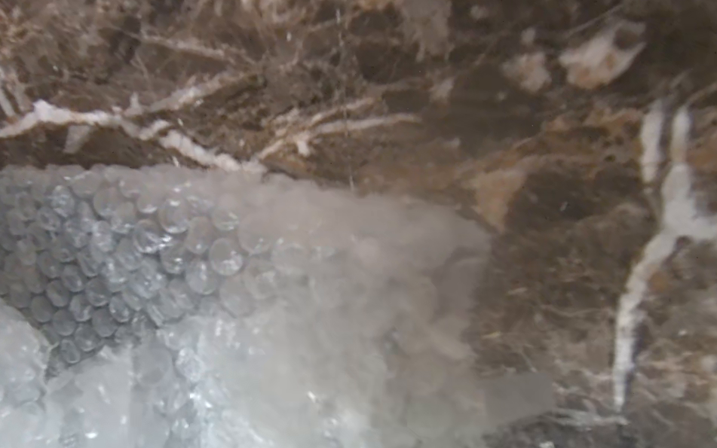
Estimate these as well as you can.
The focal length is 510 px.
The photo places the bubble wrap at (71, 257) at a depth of 147 millimeters.
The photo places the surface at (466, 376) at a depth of 155 millimeters.
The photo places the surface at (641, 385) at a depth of 153 millimeters.
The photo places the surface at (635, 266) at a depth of 152 millimeters.
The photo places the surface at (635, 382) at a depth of 154 millimeters.
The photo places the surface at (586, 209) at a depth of 153 millimeters.
